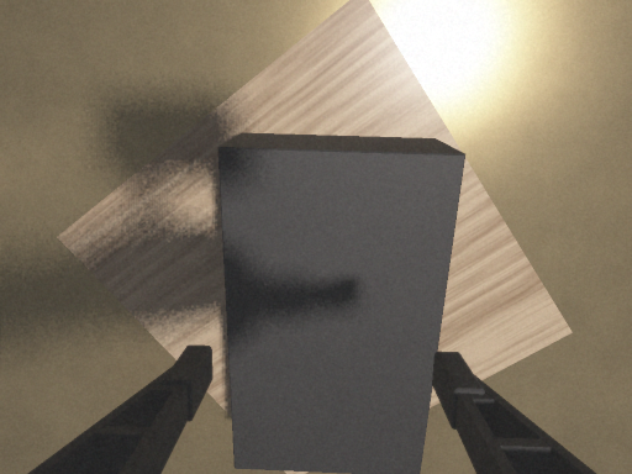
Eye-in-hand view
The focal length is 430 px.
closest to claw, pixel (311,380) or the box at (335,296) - The box.
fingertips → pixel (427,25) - 21.2 centimetres.
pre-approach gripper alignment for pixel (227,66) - Left by 6.0 centimetres and up by 12.1 centimetres.
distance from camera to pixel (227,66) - 26.6 centimetres.
